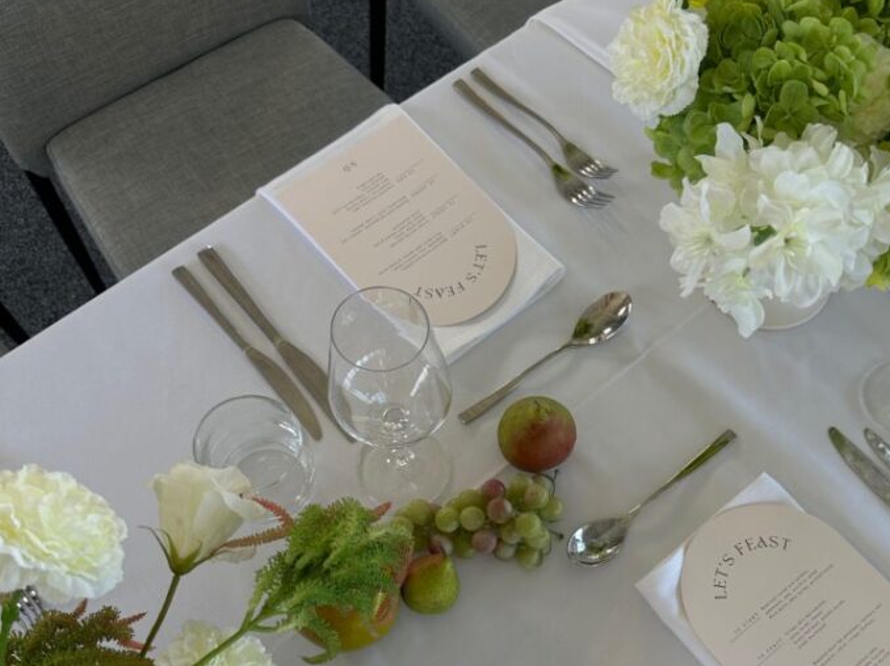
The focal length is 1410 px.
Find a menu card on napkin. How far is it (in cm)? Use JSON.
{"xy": [814, 636], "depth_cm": 96.1}
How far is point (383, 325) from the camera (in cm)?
100.0
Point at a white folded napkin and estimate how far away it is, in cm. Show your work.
Pixel: (525, 266)
Opposite edges: (314, 156), (523, 306)
Span in the image = sqrt((523 - 314)^2 + (306 - 156)^2) = 257 px
Real span: about 19.7 cm
Distance from the camera = focal length * real span / span in the image = 1410 * 19.7 / 257 = 108.1 cm
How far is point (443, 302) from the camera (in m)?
1.072
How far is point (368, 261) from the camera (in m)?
1.092
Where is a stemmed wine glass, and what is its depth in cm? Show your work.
Pixel: (391, 392)
Opposite edges: (370, 287), (410, 500)
Span in the image = sqrt((410 - 370)^2 + (500 - 287)^2) = 217 px
Real span: about 15.0 cm
Distance from the camera = focal length * real span / span in the image = 1410 * 15.0 / 217 = 97.5 cm
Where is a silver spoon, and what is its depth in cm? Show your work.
Pixel: (580, 337)
Opposite edges: (462, 420), (629, 298)
Span in the image = sqrt((629 - 462)^2 + (420 - 298)^2) = 207 px
Real span: about 15.6 cm
Distance from the camera = focal length * real span / span in the image = 1410 * 15.6 / 207 = 106.3 cm
